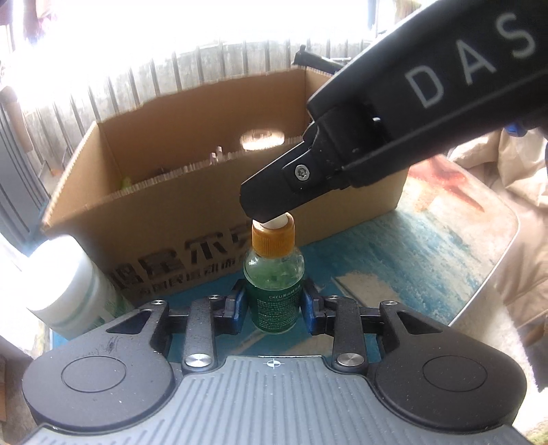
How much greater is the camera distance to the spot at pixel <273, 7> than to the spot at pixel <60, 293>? 105.9cm.
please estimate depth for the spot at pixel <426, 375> 4.9cm.
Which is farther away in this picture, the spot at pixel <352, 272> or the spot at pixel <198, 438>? The spot at pixel <352, 272>.
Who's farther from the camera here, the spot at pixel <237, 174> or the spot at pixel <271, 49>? The spot at pixel <271, 49>.
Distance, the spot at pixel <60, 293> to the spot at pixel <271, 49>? 170.9cm.
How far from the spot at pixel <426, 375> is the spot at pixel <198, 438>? 5.6cm.
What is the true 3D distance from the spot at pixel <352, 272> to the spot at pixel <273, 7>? 166.2cm.
